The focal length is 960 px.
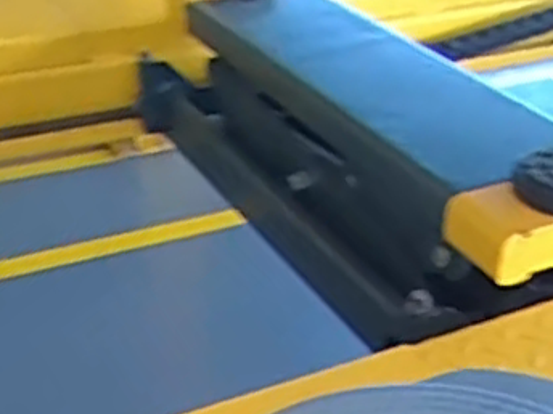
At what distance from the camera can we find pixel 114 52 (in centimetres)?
152.4

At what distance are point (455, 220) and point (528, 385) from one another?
0.240 metres

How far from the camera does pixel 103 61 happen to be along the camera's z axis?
152.6 cm

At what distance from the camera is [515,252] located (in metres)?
0.862

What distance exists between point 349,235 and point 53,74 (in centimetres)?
64.1

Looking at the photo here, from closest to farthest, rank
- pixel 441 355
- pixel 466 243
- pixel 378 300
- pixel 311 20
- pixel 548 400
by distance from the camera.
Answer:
1. pixel 548 400
2. pixel 441 355
3. pixel 466 243
4. pixel 378 300
5. pixel 311 20

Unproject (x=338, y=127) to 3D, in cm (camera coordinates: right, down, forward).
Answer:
(7.0, -8.9, 108.9)

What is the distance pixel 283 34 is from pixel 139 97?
0.816 feet

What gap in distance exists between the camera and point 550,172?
0.948m

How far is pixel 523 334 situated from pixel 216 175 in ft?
2.266

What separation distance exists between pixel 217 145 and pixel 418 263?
1.605 feet

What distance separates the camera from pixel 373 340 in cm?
107.4

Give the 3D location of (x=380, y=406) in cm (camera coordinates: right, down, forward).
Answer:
(7.2, 14.0, 66.2)

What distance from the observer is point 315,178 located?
3.886 feet

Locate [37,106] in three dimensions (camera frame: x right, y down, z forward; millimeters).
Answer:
(-369, -155, 1535)

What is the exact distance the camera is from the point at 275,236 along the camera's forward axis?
1.256 metres

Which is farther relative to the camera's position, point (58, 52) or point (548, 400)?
point (58, 52)

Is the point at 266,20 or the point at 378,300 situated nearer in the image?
the point at 378,300

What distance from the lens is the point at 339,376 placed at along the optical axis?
77.9 centimetres

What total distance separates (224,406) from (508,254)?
1.007ft

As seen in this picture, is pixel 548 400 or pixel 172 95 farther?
pixel 172 95

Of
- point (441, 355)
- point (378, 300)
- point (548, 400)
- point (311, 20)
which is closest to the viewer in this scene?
point (548, 400)

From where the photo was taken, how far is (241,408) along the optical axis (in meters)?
0.721
